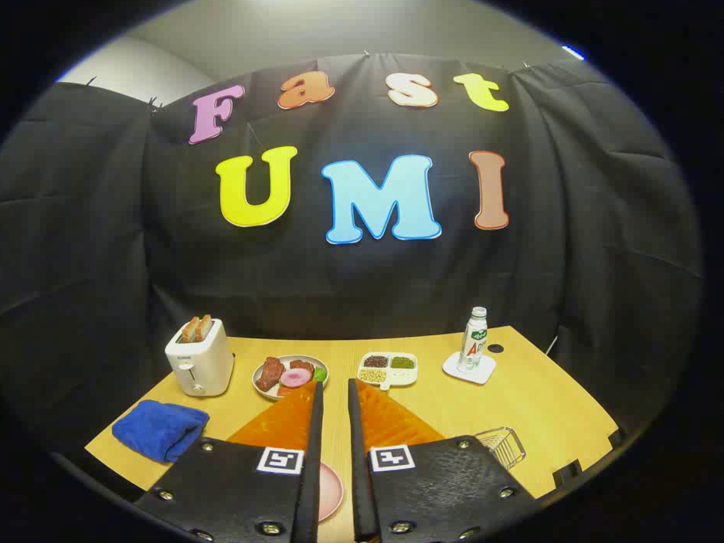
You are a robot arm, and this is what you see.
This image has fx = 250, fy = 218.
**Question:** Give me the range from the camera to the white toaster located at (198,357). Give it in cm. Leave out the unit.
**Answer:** 43.5

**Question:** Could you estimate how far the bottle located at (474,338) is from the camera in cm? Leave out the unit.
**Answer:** 59.2

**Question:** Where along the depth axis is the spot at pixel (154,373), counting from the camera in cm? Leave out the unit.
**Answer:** 73.2

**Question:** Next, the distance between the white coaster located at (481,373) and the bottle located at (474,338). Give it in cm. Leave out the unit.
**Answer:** 11.9

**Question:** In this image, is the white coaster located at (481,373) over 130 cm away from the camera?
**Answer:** No

